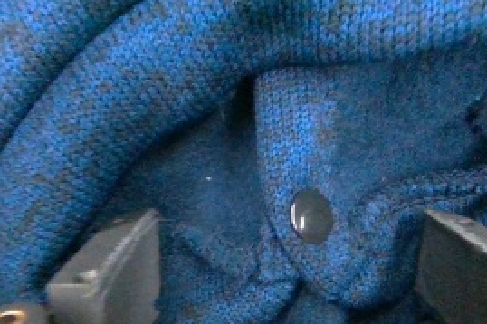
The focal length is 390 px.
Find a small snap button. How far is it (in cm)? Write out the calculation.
Position in the image: (312, 216)
Opposite edges: (311, 189), (311, 243)
Span in pixels = 243 − 189 = 54 px
Physical span ≈ 1.3 cm
Depth = focal length × physical span / span in pixels = 390 × 1.3 / 54 = 9.4 cm
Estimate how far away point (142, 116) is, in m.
0.08
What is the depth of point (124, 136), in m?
0.08
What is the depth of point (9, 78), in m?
0.08
